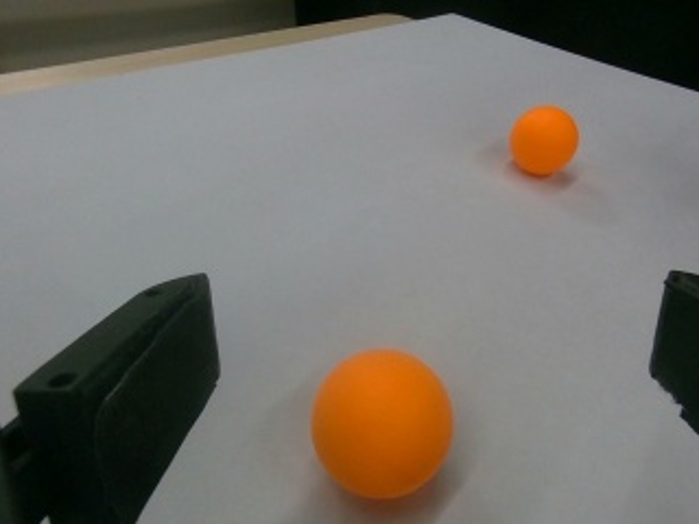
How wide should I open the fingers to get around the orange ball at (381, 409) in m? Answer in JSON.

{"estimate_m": 0.037}

